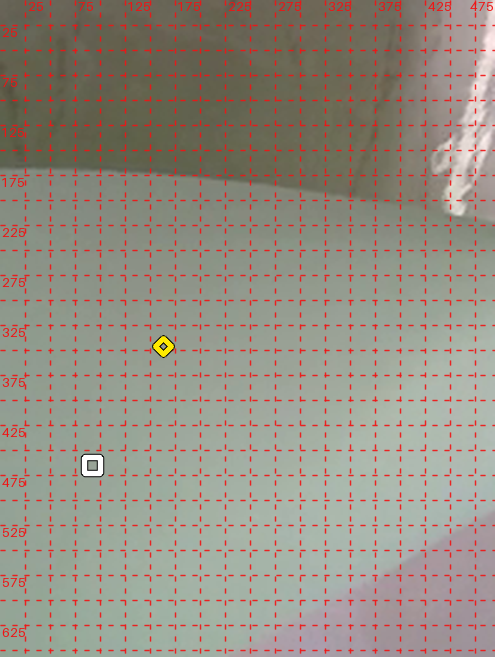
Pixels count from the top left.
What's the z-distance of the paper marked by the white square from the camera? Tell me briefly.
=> About 9.6 centimeters from the camera.
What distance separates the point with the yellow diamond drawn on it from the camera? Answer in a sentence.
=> Its depth is about 9.0 centimeters.
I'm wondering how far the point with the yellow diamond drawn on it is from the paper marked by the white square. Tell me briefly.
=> About 1.5 centimeters, straight-line.
